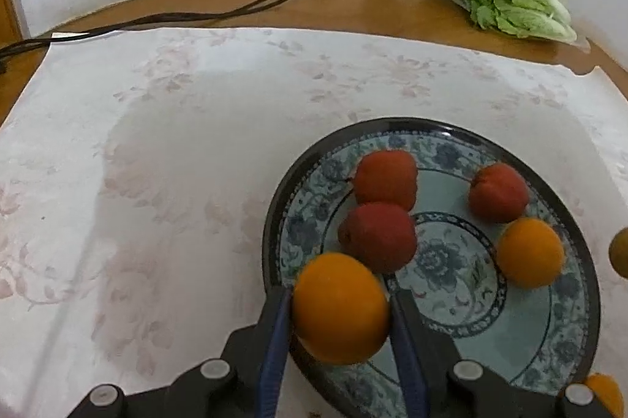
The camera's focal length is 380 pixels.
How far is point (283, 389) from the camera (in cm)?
13.2
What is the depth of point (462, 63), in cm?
31.0
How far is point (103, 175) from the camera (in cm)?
17.2
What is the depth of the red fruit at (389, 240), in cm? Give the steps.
True size ~ 3.1 cm
Edge pixels: (349, 213), (412, 256)
Size in pixels = sqrt((412 - 349)**2 + (256 - 213)**2) = 76 px
Distance = focal length * true size / size in pixels = 380 * 3.1 / 76 = 15.5 cm
